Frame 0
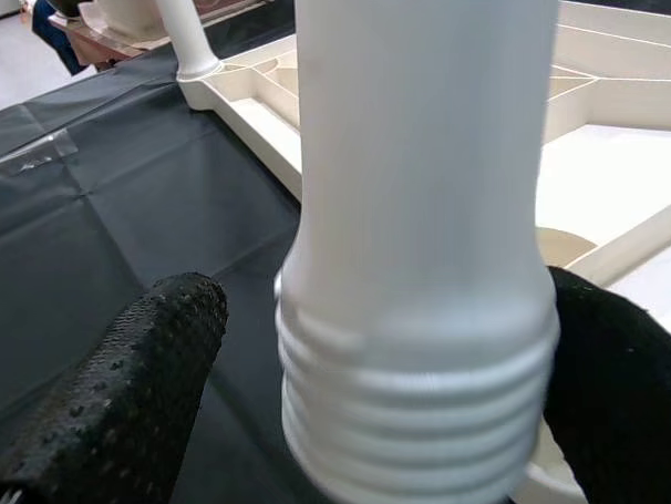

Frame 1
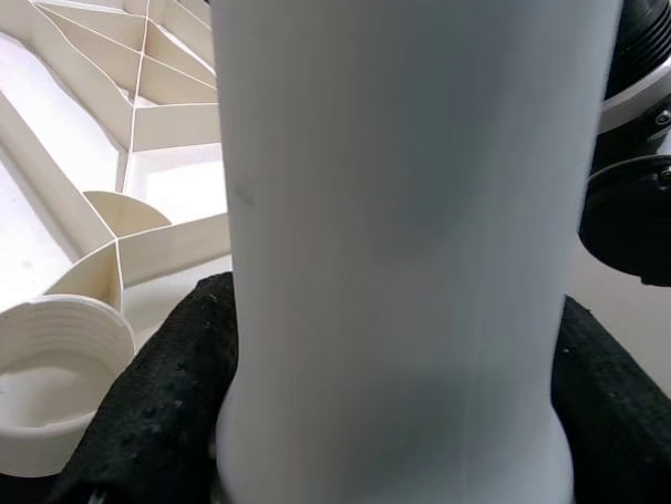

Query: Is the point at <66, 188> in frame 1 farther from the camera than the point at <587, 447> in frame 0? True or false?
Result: true
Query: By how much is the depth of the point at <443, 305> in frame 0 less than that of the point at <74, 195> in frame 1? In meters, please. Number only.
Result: 0.170
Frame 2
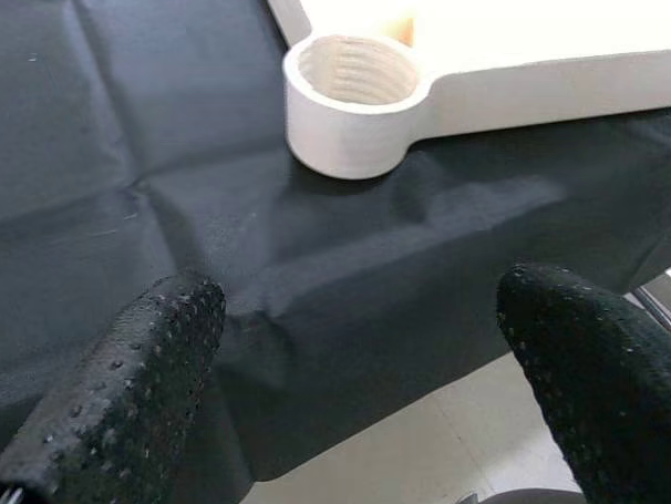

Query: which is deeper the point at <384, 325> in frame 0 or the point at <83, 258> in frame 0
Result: point at <83, 258> in frame 0
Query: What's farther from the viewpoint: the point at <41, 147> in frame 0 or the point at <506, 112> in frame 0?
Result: point at <41, 147> in frame 0
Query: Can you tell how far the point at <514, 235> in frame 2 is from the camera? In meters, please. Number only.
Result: 0.194
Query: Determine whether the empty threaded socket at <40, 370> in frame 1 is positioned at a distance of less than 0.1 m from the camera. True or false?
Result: false
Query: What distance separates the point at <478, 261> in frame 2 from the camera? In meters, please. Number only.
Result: 0.191
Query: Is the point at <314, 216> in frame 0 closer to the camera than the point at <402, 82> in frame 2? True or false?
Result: true
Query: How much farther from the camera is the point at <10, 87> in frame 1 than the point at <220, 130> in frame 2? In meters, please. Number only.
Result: 0.115
